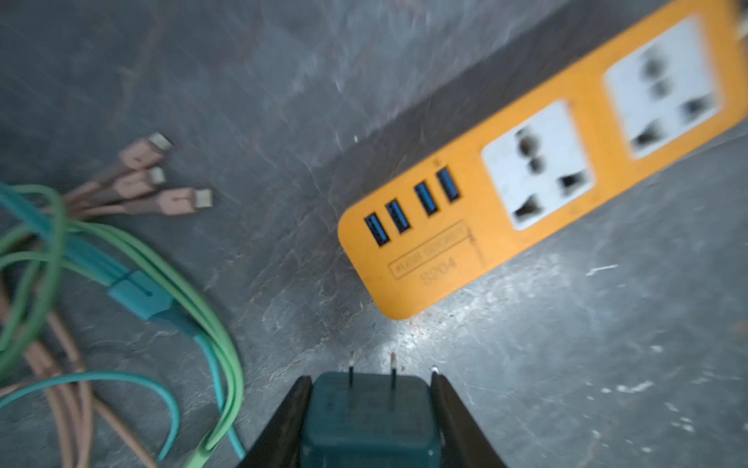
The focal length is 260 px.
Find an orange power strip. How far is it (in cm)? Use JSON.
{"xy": [611, 121], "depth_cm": 9.6}
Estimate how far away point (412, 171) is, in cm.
9.9
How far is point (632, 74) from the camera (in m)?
0.093
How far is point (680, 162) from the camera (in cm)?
13.0
